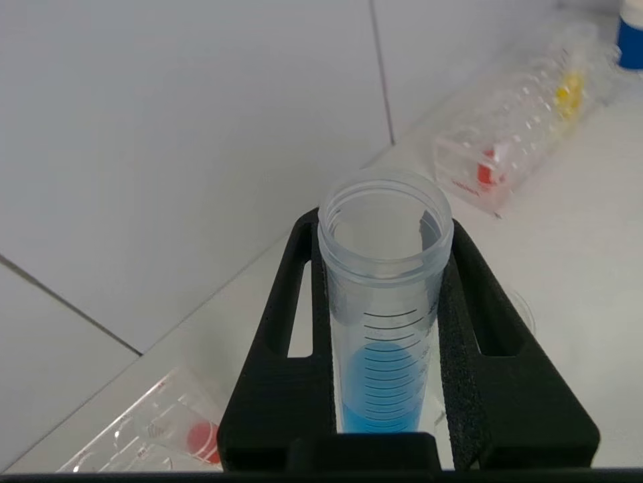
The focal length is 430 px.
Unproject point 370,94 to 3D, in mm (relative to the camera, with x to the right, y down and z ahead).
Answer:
(58, -171, 502)

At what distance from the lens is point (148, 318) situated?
448mm

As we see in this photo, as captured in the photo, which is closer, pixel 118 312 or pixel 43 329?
pixel 43 329

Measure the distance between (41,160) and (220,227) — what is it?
174 millimetres

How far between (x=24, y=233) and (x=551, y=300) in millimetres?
458

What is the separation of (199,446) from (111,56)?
0.33 meters

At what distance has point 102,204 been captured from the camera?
359mm

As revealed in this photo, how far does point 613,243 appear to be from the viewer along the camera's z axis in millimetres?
430

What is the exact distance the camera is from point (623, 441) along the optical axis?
325mm

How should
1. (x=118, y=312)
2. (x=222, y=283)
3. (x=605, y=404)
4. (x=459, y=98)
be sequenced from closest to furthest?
1. (x=605, y=404)
2. (x=118, y=312)
3. (x=222, y=283)
4. (x=459, y=98)

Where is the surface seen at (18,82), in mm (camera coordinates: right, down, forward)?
(-194, -101, 284)

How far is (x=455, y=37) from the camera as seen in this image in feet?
1.77

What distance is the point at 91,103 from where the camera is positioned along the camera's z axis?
1.050ft

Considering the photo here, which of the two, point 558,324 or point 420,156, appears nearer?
point 558,324

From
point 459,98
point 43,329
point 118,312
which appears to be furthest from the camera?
point 459,98

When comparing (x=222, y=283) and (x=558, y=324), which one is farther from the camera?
(x=222, y=283)

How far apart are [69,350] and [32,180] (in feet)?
0.56

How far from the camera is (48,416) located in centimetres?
43.3

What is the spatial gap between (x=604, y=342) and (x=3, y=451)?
565 mm

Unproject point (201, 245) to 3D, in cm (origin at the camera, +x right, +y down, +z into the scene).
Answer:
(-12.2, 0.4, 45.0)

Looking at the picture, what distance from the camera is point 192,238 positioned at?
1.437 feet

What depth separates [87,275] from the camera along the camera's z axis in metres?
0.38

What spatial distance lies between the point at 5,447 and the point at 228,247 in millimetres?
277
